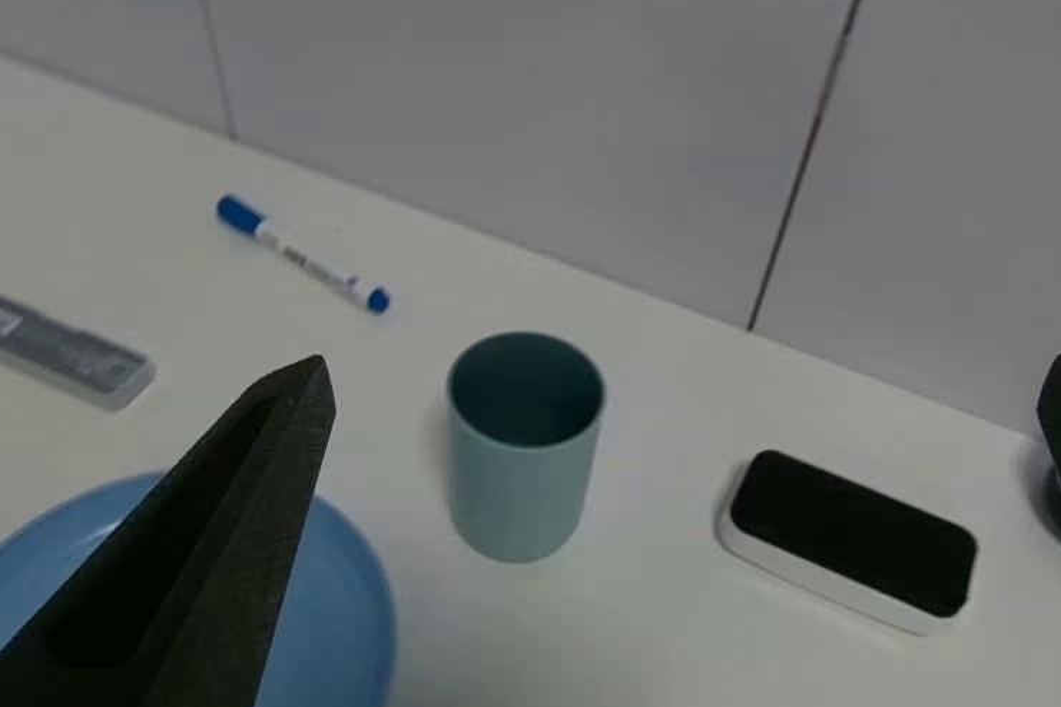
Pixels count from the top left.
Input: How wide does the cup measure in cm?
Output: 6.3
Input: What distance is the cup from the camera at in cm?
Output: 45.6
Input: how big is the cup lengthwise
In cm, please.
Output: 11.5
